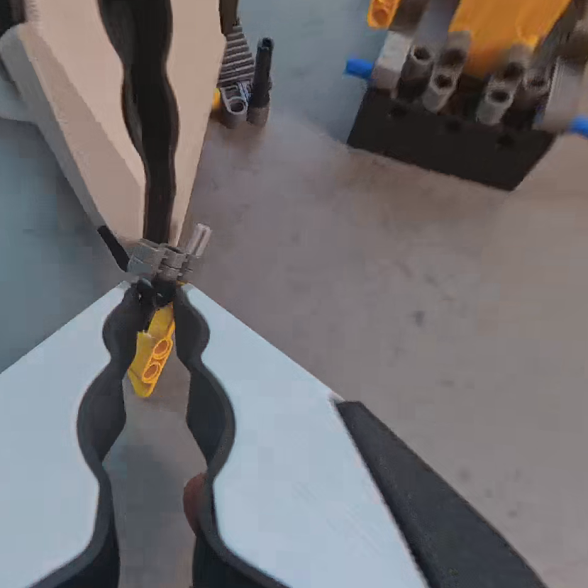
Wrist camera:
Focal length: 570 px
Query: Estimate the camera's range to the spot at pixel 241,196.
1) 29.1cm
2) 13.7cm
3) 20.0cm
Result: 3
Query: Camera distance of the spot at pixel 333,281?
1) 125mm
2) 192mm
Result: 2
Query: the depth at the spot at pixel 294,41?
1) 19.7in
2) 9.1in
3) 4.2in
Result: 2
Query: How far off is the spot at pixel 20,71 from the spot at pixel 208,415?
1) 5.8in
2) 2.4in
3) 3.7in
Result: 3
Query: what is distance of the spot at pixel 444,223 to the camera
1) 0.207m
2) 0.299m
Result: 1
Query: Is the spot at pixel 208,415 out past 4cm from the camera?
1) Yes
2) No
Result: 1
